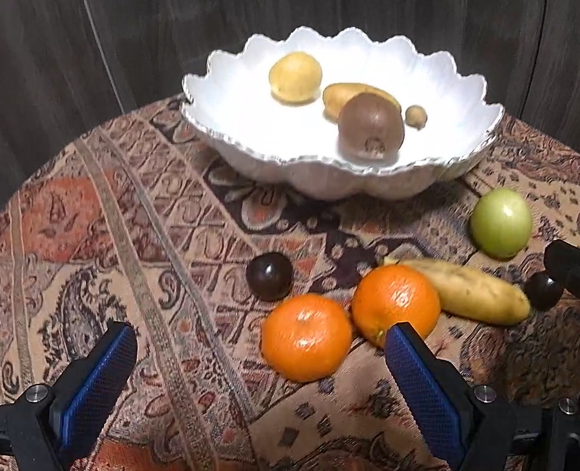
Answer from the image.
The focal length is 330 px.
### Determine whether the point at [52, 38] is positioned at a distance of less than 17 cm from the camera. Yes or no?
No

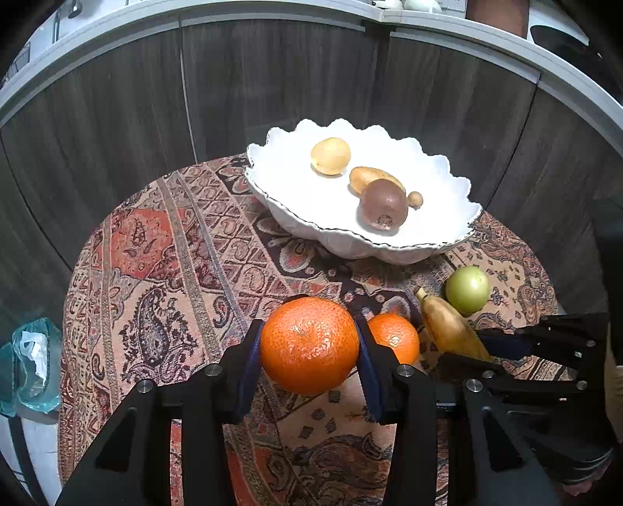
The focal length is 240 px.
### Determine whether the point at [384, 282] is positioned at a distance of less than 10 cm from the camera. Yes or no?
No

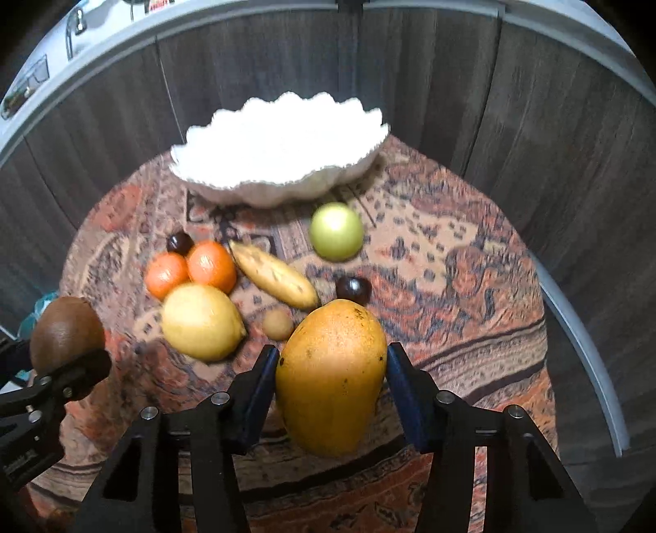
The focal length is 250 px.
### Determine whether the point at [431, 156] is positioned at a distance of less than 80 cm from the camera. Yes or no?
Yes

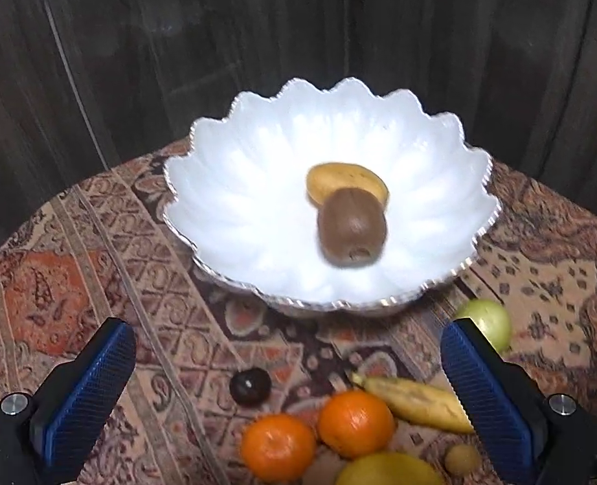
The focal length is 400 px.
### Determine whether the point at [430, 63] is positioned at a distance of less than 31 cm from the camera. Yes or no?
No

